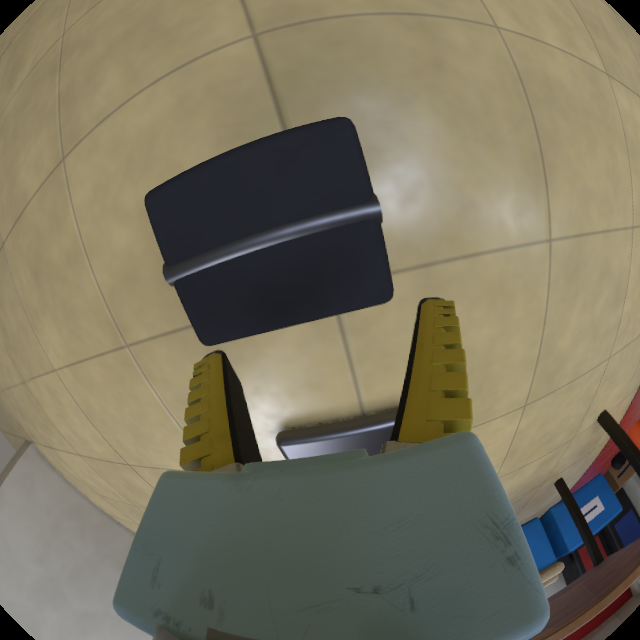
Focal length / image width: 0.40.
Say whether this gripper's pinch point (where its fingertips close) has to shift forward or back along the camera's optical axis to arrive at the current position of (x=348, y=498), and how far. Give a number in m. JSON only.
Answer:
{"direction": "back", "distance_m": 0.101}

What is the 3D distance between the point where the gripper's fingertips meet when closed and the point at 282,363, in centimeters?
38.4

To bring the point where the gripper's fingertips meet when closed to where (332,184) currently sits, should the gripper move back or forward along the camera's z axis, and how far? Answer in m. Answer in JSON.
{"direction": "forward", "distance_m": 0.093}

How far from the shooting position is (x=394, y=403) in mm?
557

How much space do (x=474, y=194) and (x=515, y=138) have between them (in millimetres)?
169

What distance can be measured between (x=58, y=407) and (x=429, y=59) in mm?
1604

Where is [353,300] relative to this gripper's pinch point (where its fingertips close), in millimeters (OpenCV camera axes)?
(36, -37, 147)

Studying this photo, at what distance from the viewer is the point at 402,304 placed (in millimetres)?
454

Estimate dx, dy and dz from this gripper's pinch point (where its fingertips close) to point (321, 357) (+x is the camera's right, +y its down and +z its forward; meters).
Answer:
(0.001, 0.058, 0.363)

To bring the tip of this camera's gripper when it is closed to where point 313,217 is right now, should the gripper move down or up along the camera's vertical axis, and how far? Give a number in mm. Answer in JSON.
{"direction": "up", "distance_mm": 119}

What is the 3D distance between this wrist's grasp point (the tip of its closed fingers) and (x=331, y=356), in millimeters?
367

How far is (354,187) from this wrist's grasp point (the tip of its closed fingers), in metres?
0.18

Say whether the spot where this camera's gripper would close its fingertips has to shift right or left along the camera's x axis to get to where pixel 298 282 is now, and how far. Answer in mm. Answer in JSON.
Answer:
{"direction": "left", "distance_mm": 25}

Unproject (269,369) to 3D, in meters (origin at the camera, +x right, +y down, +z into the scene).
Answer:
(-0.104, 0.101, 0.516)

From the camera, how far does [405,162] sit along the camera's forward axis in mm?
347

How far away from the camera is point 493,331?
0.48 m

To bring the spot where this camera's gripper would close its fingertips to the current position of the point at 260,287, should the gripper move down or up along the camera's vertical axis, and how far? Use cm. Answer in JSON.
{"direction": "up", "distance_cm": 5.1}

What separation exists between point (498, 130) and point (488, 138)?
0.115 feet

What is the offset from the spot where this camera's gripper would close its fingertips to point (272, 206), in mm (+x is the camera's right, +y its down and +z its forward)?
(-50, -131, 103)

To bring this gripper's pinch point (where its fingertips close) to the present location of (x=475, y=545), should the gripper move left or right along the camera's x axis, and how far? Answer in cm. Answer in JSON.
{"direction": "right", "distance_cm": 2.2}
